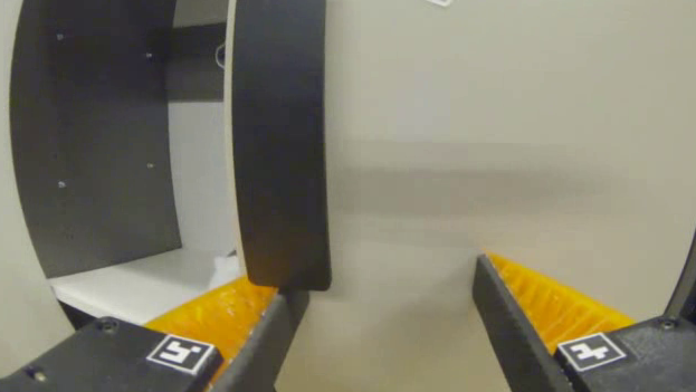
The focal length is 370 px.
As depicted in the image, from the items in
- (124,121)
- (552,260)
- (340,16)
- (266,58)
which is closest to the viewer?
(266,58)

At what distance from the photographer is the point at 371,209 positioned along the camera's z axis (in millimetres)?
150

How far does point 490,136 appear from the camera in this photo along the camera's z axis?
13.7cm

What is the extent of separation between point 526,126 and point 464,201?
4.5 centimetres

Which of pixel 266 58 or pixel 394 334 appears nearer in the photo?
pixel 266 58

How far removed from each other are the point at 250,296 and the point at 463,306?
0.100m

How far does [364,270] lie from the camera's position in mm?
160

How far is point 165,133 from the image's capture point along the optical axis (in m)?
0.466

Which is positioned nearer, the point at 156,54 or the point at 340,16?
the point at 340,16

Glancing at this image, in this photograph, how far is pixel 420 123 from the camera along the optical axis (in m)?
0.137

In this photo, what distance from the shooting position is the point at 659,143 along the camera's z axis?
0.427 feet

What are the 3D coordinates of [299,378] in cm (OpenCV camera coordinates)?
(-3.1, 12.6, 18.8)

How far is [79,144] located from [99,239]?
4.62 inches

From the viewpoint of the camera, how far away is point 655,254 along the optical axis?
0.150m

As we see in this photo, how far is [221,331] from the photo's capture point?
102 mm

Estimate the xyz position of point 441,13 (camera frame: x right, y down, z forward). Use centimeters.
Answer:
(3.7, -8.1, 12.2)

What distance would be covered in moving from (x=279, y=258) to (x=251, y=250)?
1.0 cm

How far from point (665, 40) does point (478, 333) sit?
202 mm

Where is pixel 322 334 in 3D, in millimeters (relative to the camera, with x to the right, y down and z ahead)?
(-15, 83, 174)

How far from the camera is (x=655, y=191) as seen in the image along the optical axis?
138 millimetres

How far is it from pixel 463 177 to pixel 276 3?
0.341 ft

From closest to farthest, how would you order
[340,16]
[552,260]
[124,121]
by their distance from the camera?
1. [340,16]
2. [552,260]
3. [124,121]
